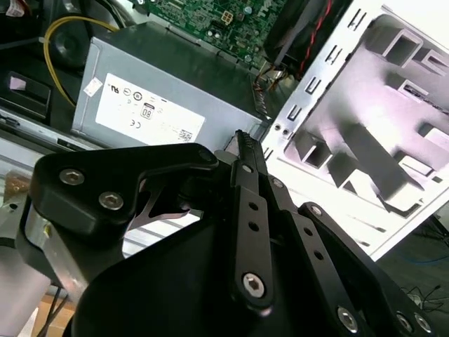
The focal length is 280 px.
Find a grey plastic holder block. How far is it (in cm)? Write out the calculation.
Position in the image: (398, 45)
Edge pixels: (376, 32), (414, 55)
Size in the image = sqrt((414 - 376)^2 + (55 - 32)^2) = 44 px
Real size ≈ 5.0 cm
Distance = focal length * real size / size in the image = 280 * 5.0 / 44 = 31.8 cm
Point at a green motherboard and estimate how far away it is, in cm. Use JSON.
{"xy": [236, 26], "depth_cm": 30.8}
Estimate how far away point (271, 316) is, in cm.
6.6
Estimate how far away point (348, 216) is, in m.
0.465
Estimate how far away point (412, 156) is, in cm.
39.2
